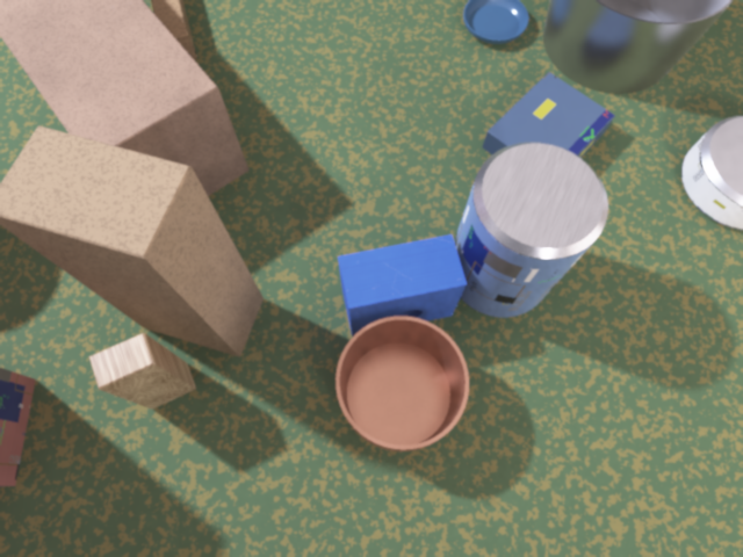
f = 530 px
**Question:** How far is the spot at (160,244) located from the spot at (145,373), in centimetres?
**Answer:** 10.6 cm.

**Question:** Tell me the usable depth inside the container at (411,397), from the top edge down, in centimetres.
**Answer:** 4.5 cm.

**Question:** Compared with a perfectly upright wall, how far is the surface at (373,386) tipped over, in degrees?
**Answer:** 90°.

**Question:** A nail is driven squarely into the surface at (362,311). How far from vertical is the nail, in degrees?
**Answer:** 89°.

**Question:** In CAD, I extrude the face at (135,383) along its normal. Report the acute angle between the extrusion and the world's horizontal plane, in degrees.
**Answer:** 0°.

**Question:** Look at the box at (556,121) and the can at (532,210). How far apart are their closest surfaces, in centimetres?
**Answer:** 4.1 cm.

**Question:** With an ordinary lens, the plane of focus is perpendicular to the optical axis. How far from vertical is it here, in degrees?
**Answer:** 68°.

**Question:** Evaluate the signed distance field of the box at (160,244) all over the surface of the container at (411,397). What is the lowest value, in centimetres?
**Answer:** 7.2 cm.

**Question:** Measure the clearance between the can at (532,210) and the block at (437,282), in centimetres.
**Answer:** 0.5 cm.

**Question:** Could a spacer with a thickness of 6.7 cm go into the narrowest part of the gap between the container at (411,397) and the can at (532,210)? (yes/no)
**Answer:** No.

